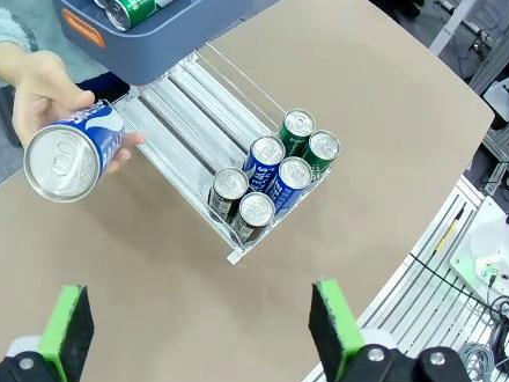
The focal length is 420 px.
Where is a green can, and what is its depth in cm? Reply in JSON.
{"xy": [299, 123], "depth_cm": 63.7}
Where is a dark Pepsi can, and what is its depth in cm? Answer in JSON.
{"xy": [294, 177], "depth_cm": 59.4}
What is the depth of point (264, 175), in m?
0.633
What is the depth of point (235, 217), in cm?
65.4
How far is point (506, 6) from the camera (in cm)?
262.9
